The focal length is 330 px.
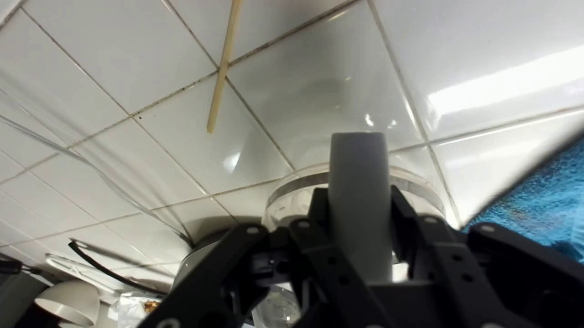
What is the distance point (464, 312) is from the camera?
0.08 meters

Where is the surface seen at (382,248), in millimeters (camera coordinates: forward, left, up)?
(145, -38, -36)

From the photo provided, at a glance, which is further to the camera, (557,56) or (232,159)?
(232,159)

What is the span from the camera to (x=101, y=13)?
0.756 feet

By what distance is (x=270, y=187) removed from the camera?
1.056 ft

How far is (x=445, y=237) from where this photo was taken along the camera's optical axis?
0.379ft

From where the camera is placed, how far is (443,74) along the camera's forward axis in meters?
0.20

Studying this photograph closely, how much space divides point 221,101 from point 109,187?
0.23m

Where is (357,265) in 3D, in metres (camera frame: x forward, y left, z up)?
(0.143, -0.027, -0.043)

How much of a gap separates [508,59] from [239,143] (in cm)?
19.9

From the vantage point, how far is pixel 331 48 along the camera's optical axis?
8.18 inches

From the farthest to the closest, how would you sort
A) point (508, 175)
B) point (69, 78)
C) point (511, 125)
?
point (69, 78)
point (508, 175)
point (511, 125)

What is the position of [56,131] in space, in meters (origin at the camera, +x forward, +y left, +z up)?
(0.344, 0.244, 0.035)

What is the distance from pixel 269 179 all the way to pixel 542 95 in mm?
212

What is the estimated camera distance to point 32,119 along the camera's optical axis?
338 millimetres

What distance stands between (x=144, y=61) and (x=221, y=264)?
20.5 centimetres

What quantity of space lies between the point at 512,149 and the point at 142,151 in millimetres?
315

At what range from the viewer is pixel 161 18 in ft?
0.73

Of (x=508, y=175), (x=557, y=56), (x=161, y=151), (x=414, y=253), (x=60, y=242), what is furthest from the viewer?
(x=60, y=242)

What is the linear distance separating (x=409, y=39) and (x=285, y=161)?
141 millimetres

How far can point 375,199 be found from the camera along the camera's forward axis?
0.505ft

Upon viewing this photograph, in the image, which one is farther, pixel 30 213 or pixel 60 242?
pixel 60 242

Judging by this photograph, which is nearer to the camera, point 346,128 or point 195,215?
point 346,128
